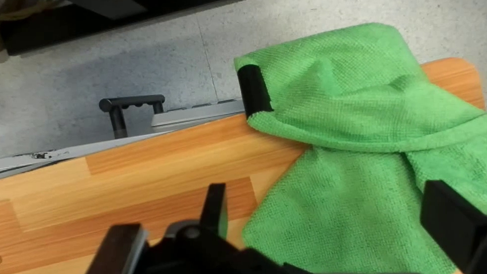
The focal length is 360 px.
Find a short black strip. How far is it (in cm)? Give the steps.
Pixel: (255, 96)
Edge pixels: (241, 92), (266, 86)
Apparent span = √((266 - 241)² + (92 - 86)²) = 26 px
Physical span ≈ 2.0 cm
Distance from the camera = focal length · physical span / apparent span = 360 · 2.0 / 26 = 27.7 cm
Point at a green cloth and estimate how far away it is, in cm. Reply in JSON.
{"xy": [395, 134], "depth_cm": 25.1}
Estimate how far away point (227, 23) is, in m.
0.827
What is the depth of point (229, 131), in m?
0.275
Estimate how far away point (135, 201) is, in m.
0.286
